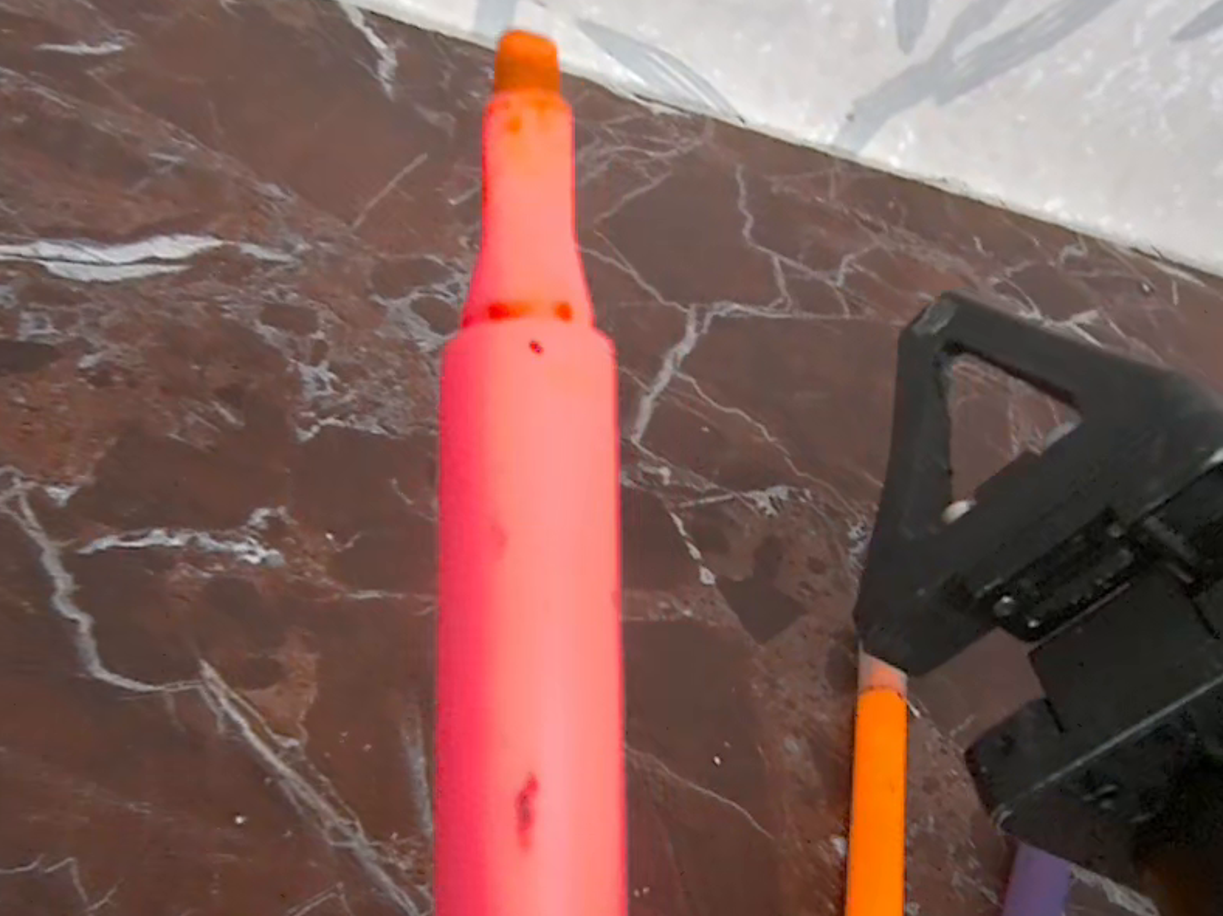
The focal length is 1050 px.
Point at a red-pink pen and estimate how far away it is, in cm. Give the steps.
Location: (529, 763)
Endpoints: (437, 712), (620, 712)
Span in the image = 620 - 437 = 183 px
Real span ~ 1.5 cm
Depth = focal length * real span / span in the image = 1050 * 1.5 / 183 = 8.6 cm
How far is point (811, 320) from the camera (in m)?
0.45
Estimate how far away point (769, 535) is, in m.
0.37
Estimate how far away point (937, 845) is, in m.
0.32
